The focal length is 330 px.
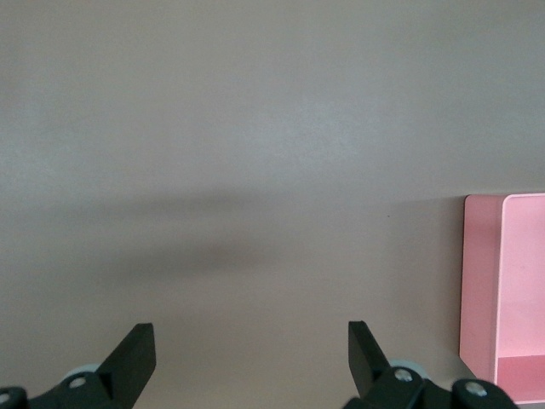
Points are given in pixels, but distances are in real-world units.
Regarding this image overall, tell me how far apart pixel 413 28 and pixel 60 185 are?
0.618 meters

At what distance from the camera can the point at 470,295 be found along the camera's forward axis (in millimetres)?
549

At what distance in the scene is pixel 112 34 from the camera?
1.647 feet

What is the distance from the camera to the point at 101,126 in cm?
51.6

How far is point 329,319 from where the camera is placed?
57.2 centimetres

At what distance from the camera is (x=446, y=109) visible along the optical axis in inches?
21.28

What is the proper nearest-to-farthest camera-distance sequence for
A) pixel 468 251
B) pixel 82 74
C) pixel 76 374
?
pixel 76 374 → pixel 82 74 → pixel 468 251

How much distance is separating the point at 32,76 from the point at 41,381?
1.646ft

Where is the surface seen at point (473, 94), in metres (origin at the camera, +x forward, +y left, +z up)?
(0.540, -0.329, 0.185)

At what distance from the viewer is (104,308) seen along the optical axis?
21.60 inches

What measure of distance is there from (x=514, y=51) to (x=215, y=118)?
0.501 meters

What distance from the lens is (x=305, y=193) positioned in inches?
21.46

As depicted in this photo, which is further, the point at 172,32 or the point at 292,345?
the point at 292,345

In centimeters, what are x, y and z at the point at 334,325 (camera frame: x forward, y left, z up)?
(57.4, -10.4, -21.0)

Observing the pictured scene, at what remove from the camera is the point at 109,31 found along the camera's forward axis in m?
0.501

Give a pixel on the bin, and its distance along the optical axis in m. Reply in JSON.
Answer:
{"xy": [511, 290], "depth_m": 0.576}

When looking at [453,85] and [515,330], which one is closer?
[453,85]

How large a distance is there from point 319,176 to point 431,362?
1.298 ft
